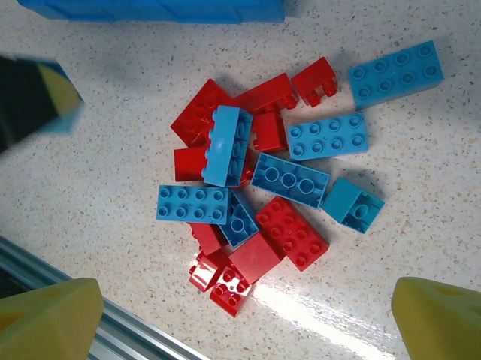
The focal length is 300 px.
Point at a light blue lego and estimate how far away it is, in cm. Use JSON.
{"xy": [411, 70], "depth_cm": 22.4}
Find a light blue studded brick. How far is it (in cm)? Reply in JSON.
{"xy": [341, 135], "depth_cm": 24.2}
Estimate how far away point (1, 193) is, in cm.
43.3
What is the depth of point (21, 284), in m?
0.413
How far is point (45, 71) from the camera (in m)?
0.190
